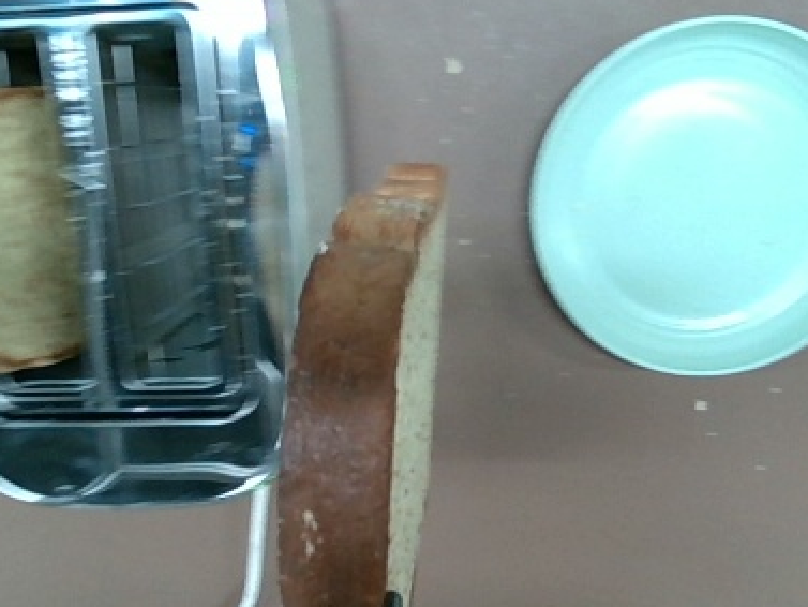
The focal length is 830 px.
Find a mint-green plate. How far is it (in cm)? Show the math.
Pixel: (719, 176)
Endpoints: (715, 18), (715, 374)
Apparent size = 374 - 18 = 356 px
Physical size ≈ 19.9 cm
Depth = focal length * physical size / apparent size = 830 * 19.9 / 356 = 46.4 cm
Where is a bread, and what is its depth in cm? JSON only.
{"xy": [367, 337], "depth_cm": 13.9}
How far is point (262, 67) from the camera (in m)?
0.303
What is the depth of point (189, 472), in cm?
34.3
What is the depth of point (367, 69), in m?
0.474
